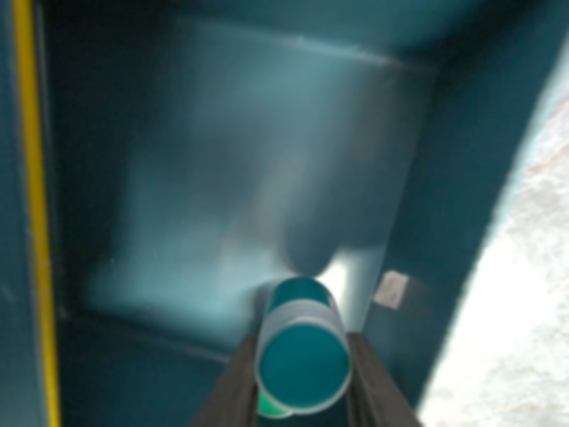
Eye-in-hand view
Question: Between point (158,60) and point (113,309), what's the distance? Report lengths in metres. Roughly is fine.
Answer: 0.15 meters

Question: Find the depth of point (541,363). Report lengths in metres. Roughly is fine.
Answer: 0.12 meters

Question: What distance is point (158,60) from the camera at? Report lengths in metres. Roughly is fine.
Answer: 0.13 meters

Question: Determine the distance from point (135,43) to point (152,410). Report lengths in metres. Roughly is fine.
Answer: 0.18 meters

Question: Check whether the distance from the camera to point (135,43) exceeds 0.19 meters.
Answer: no

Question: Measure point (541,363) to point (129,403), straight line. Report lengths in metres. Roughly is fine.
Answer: 0.22 meters

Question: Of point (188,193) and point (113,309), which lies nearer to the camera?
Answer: point (188,193)

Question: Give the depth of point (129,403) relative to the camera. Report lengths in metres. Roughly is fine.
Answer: 0.13 meters

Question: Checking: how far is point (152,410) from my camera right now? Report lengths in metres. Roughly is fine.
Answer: 0.13 meters

